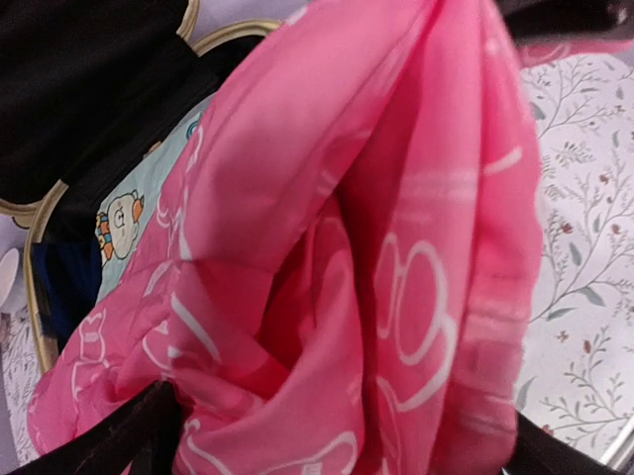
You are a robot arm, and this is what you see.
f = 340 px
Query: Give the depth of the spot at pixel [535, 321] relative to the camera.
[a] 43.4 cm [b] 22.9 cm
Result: [b]
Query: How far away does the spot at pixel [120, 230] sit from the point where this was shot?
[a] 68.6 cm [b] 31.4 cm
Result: [b]
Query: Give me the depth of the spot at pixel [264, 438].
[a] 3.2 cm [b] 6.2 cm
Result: [b]
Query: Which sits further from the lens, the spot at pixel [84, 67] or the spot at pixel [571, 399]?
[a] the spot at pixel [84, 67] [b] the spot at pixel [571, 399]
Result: [a]
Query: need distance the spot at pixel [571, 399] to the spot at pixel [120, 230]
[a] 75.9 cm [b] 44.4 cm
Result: [b]
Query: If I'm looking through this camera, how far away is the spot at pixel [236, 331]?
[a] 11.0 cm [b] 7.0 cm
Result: [b]
